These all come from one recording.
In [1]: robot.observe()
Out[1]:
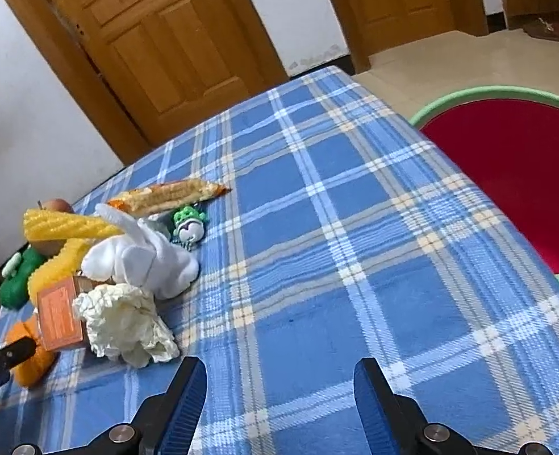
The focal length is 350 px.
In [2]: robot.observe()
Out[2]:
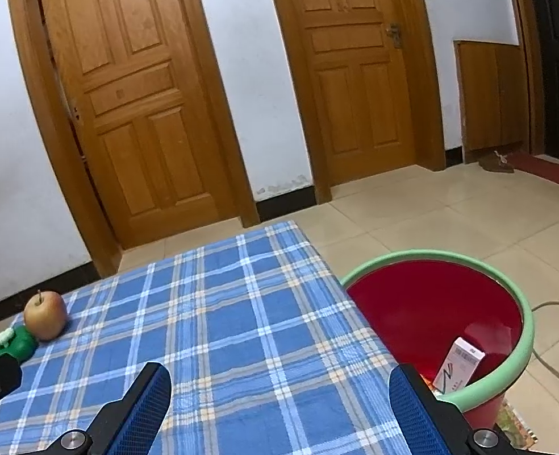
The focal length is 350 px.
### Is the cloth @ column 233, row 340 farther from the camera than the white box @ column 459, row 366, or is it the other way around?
The white box.

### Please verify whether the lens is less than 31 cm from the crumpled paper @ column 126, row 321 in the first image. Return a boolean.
True

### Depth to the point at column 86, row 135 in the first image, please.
Approximately 161.3 cm.

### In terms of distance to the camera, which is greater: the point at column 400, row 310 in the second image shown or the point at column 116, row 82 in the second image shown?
The point at column 116, row 82 in the second image shown.

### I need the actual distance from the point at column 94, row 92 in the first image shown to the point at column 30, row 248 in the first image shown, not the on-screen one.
Approximately 152.4 cm.

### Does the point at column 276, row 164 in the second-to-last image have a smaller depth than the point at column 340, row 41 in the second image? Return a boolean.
True

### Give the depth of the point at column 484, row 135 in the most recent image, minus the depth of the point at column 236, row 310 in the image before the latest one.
199.3 cm.

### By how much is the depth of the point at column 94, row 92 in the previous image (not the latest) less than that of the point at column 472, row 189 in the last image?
29.3 cm.

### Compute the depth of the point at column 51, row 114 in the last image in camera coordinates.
Approximately 147.8 cm.

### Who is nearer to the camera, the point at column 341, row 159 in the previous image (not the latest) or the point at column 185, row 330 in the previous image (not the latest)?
The point at column 185, row 330 in the previous image (not the latest).

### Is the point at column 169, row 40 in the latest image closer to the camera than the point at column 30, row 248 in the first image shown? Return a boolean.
False

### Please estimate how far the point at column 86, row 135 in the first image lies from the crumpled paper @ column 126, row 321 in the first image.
Approximately 179.4 cm.

